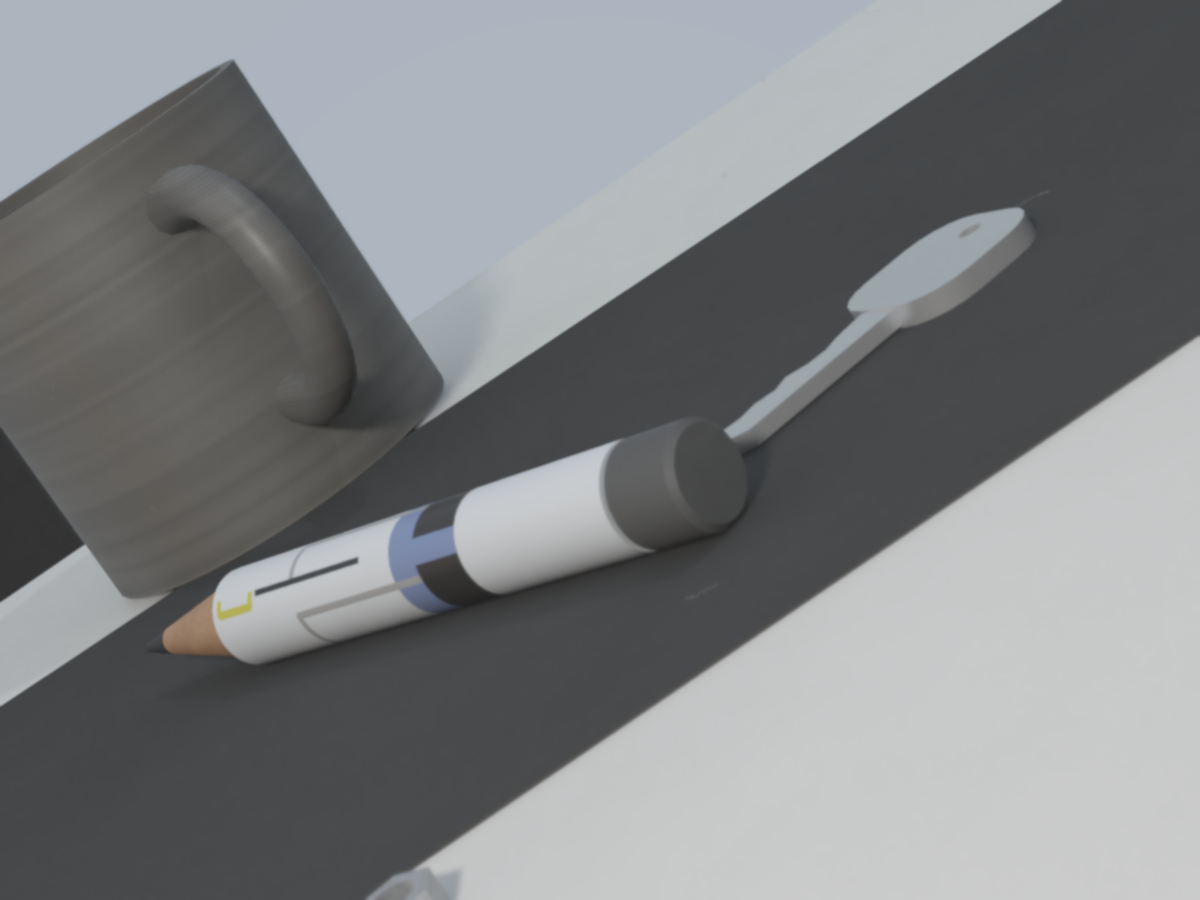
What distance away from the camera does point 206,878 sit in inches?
12.96

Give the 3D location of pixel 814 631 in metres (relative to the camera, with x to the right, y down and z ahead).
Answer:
(0.025, 0.021, 0.288)

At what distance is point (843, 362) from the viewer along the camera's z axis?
1.193 ft

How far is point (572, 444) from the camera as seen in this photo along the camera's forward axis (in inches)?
16.41

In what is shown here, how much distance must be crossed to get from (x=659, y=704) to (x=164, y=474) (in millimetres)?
207

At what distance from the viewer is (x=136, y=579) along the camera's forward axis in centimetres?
49.7

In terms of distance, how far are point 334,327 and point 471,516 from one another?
10.3 centimetres

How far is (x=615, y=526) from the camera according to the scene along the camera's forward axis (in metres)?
0.336

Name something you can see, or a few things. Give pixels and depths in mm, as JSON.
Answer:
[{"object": "mug", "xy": [191, 341], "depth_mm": 473}, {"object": "marker", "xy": [475, 546], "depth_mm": 353}]

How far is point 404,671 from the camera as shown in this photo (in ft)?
1.179

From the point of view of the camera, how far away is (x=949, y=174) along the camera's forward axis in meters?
0.432

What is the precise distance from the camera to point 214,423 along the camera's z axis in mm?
476

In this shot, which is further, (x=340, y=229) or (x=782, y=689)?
(x=340, y=229)

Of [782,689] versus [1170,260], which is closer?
[782,689]

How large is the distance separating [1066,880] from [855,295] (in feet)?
0.608

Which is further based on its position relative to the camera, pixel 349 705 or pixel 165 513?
pixel 165 513

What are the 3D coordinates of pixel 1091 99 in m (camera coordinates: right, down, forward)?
(0.083, -0.060, 0.423)

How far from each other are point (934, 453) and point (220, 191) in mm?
177
